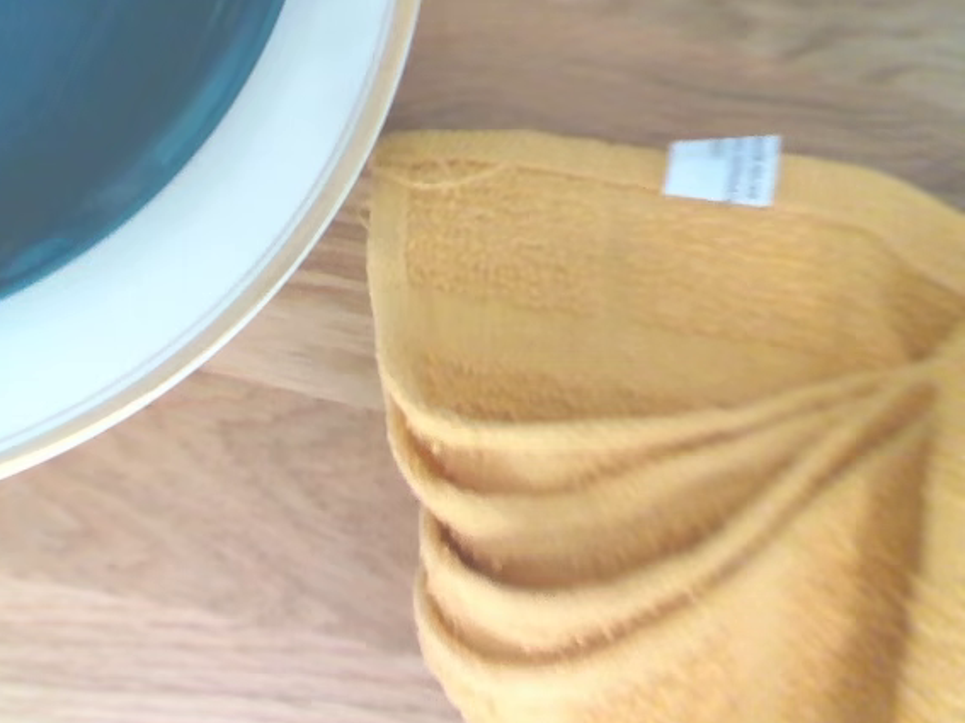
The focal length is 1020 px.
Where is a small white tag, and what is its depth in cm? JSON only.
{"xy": [724, 169], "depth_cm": 23.8}
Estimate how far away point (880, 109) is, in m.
0.249
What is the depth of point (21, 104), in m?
0.216
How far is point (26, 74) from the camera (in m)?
0.216
